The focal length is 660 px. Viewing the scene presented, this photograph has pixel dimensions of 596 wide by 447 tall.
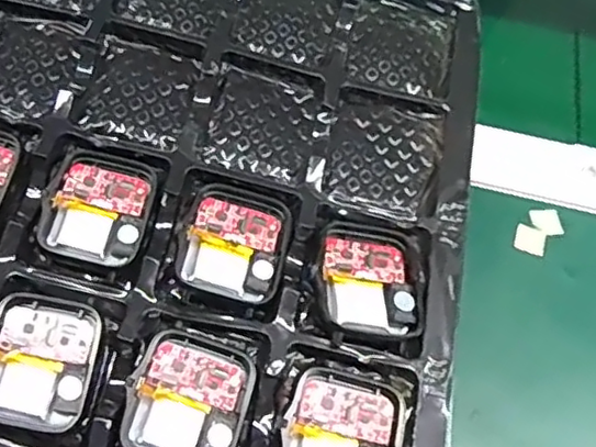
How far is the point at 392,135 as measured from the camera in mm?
280

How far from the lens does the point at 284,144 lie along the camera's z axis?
0.267 meters

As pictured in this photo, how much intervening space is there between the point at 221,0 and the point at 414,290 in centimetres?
15.4

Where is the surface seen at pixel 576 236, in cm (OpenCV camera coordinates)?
(15.3, 0.8, 39.8)

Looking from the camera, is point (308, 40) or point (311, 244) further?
point (308, 40)

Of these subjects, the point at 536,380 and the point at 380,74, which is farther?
the point at 536,380

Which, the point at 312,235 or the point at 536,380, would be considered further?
the point at 536,380

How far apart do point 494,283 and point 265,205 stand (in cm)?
17.4

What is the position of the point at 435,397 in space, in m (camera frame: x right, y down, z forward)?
(0.043, 0.057, 0.223)

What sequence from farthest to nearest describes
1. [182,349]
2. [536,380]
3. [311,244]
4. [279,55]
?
[536,380] > [279,55] > [311,244] > [182,349]

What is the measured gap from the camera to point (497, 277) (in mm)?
373

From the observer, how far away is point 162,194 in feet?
0.777

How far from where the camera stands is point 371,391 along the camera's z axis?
0.729ft

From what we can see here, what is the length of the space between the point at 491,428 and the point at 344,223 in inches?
5.81

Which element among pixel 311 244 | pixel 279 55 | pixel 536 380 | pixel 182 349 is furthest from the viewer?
pixel 536 380

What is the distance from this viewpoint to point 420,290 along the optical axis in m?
0.242

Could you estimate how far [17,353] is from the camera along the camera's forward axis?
0.205 meters

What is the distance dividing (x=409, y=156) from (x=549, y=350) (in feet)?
0.492

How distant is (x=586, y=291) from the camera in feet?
1.255

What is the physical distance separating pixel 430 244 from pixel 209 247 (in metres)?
0.081

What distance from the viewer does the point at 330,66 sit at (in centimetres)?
27.9

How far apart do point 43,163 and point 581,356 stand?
0.934 feet

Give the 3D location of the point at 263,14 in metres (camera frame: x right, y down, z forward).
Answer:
(-0.016, -0.092, 0.295)
